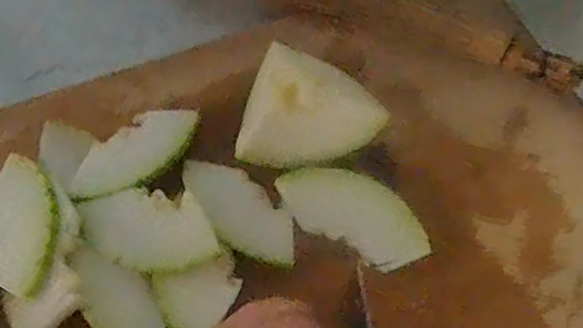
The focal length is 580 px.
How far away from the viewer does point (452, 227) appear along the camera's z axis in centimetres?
50.6

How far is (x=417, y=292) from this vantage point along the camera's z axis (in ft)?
1.576

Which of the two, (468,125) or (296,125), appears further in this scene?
(468,125)

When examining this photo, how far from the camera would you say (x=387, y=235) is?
1.629 feet

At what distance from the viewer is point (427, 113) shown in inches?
22.45

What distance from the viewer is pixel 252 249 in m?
0.484

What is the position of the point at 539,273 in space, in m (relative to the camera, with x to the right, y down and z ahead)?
(0.210, 0.093, 0.491)

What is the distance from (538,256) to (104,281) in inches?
14.40

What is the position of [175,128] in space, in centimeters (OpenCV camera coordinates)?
(-10.8, -3.3, 54.0)

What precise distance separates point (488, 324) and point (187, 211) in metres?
0.263

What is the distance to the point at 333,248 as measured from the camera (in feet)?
1.629

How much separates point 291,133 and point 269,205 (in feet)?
0.223

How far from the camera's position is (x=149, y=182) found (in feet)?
1.667

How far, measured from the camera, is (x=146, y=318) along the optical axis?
0.466 meters

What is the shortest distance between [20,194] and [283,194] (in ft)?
0.752

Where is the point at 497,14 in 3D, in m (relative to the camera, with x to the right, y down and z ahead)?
(0.219, -0.159, 0.615)

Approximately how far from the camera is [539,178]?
1.747 ft

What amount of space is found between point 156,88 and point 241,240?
189 mm

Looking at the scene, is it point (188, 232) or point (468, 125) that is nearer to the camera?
point (188, 232)

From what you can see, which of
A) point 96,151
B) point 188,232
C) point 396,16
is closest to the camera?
point 188,232

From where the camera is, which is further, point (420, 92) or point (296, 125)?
point (420, 92)

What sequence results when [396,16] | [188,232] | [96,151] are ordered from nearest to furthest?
[188,232]
[96,151]
[396,16]

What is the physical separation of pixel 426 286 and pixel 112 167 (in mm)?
292
